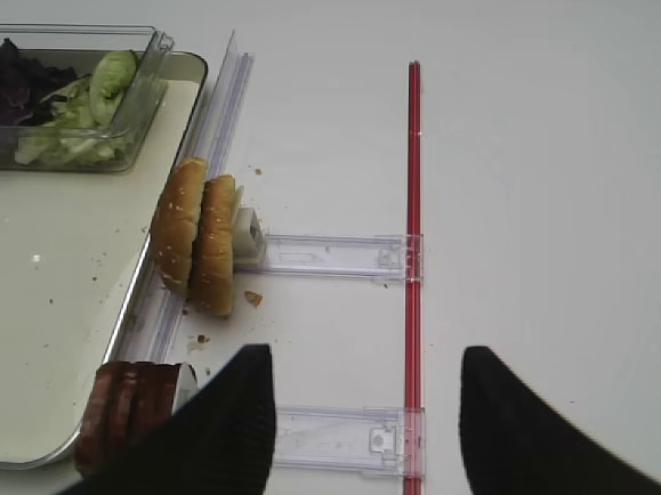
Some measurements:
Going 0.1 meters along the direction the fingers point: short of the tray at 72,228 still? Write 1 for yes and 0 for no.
1

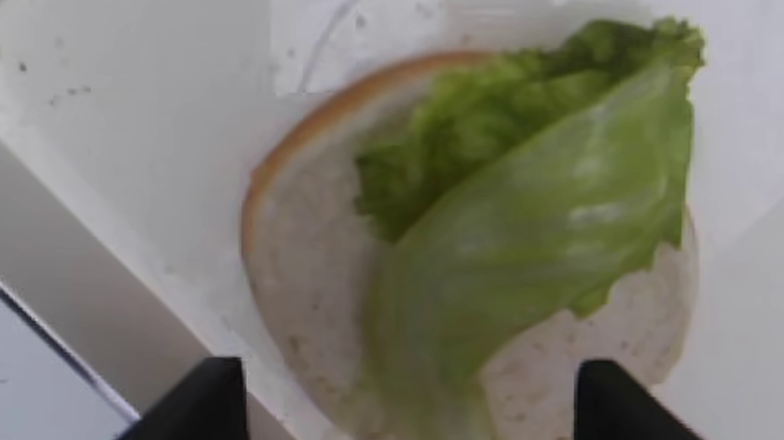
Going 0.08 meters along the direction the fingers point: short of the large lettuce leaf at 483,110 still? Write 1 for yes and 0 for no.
0

